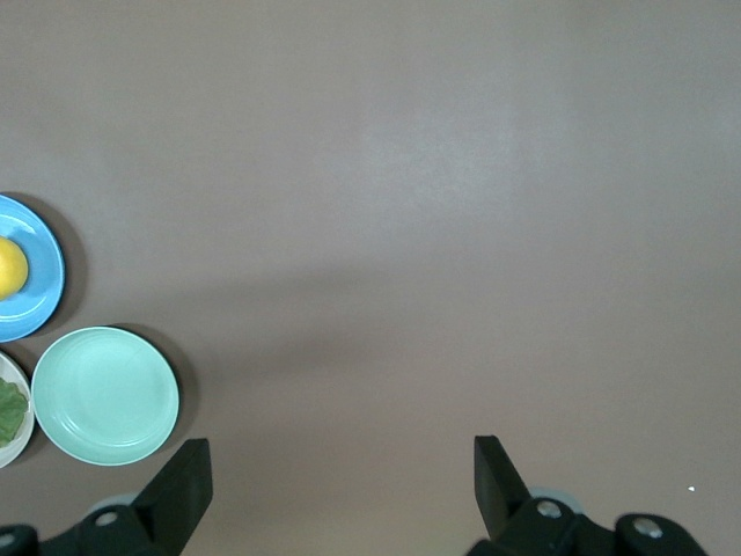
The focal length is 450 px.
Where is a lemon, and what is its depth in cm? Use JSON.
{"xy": [9, 266], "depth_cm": 54.5}
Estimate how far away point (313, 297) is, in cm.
60.2
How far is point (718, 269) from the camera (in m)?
0.60
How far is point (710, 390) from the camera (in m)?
0.62
